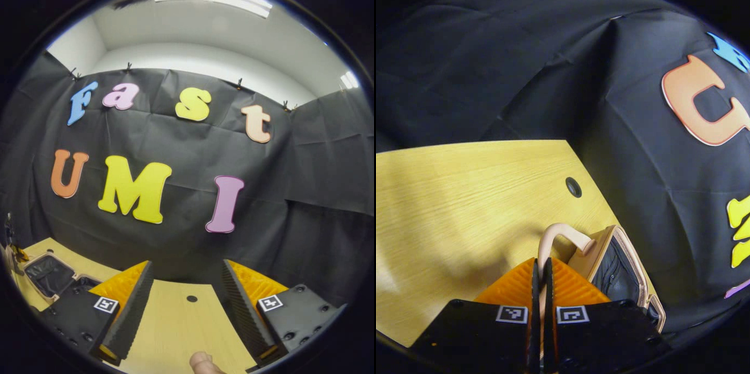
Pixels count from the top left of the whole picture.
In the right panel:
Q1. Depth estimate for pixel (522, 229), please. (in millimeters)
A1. Looks like 226 millimeters.

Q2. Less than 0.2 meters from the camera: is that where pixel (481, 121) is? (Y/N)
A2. N.

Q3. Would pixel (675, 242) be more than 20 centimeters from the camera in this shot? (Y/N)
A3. Y.

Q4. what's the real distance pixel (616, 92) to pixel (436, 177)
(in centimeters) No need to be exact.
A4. My estimate is 45 centimeters.

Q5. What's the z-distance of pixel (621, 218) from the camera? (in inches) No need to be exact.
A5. It's 19 inches away.

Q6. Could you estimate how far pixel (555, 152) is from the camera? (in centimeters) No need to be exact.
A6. Depth: 42 centimeters.

